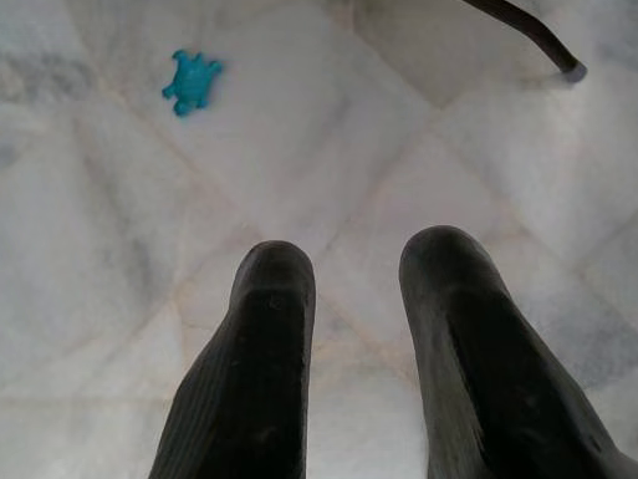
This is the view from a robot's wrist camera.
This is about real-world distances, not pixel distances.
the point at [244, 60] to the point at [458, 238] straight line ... 69.0 centimetres
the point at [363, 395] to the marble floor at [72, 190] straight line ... 49.5 centimetres
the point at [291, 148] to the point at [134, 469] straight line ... 47.7 centimetres
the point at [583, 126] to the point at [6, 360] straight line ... 84.8 centimetres
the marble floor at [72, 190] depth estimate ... 72.3 centimetres
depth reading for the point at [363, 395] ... 64.8 centimetres
